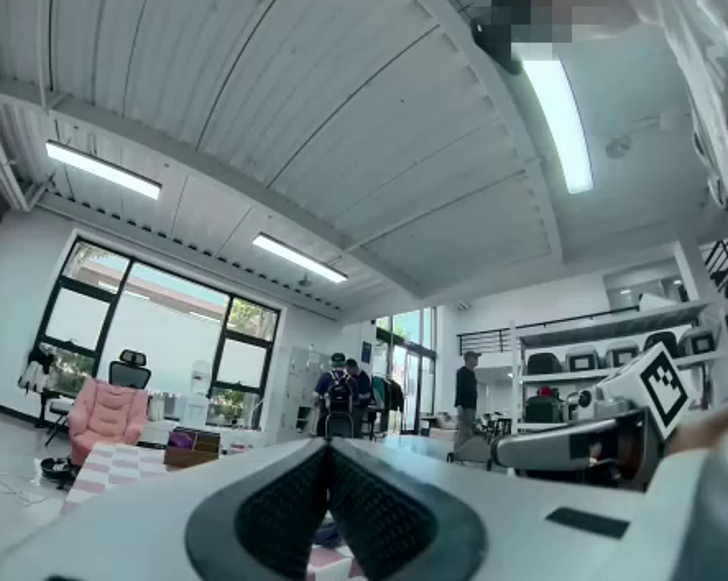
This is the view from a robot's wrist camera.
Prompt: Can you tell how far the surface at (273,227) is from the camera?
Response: Roughly 2820 mm from the viewpoint.

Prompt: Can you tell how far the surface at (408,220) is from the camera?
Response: Roughly 2527 mm from the viewpoint.

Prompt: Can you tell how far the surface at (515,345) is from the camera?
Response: Roughly 2266 mm from the viewpoint.

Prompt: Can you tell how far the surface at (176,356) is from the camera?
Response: Roughly 3056 mm from the viewpoint.

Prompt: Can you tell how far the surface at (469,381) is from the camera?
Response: Roughly 3912 mm from the viewpoint.

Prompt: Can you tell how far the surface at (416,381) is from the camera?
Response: Roughly 5835 mm from the viewpoint.

